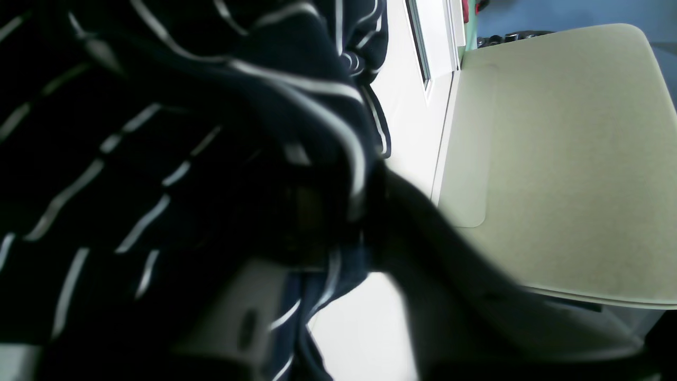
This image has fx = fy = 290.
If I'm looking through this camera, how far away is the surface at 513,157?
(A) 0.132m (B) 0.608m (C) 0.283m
(B)
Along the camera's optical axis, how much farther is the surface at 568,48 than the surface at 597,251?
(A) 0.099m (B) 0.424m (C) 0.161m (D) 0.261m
(C)
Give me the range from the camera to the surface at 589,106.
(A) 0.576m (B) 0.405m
(A)
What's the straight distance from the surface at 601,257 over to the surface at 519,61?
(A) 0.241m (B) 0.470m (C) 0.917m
(B)
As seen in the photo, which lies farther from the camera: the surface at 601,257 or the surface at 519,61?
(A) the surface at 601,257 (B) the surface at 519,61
(B)
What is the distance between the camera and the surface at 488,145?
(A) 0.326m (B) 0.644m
(B)
